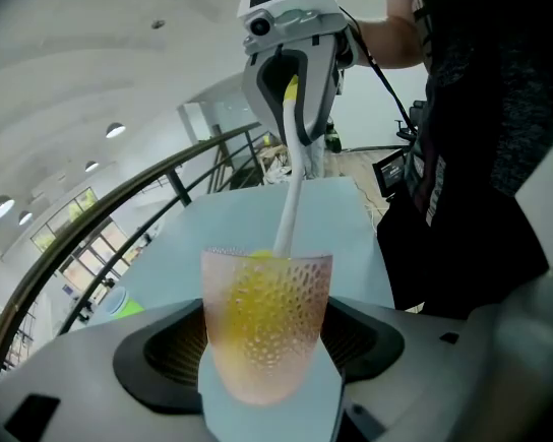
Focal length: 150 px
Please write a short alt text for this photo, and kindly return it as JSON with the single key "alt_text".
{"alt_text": "Wrist-camera view of a gripper holding a textured translucent cup while another gripper holds a white-handled tool with its end in the cup."}
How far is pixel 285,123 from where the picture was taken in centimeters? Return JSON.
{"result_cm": 10.4}
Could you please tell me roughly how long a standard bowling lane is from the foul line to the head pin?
It is about 18.3 metres, or 60 feet, from the foul line to the head pin.
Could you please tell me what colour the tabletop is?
The tabletop is pale blue.
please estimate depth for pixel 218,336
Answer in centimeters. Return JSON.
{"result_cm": 6.0}
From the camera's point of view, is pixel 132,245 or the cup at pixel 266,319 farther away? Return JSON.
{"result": "pixel 132,245"}
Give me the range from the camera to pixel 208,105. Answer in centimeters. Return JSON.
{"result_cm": 390.6}
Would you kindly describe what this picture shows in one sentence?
In a bright room with a curved railing, one gripper holds a translucent textured cup above a table while a second gripper, with a person's arm beside it, lowers a white-handled tool into the cup.
